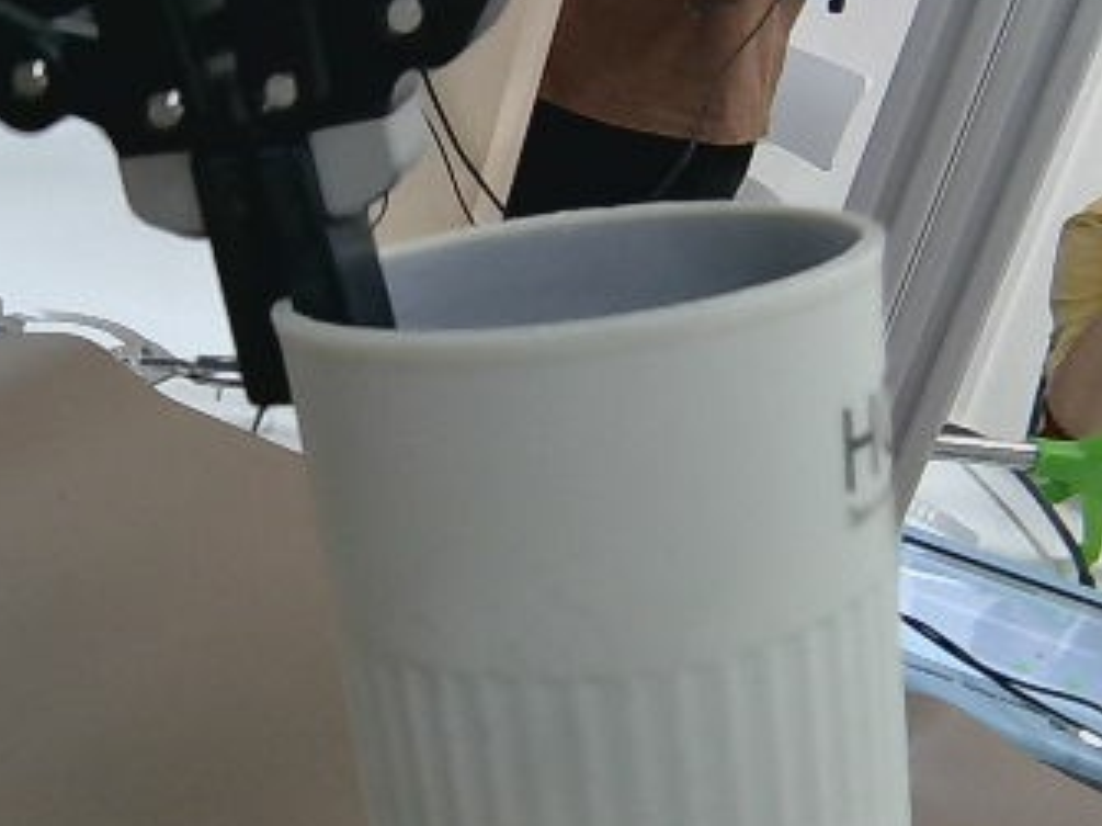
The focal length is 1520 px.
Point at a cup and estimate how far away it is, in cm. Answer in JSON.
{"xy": [600, 475], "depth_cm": 17.1}
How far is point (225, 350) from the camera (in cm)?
107.0
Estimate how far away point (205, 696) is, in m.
0.52
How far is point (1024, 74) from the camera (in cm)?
52.8
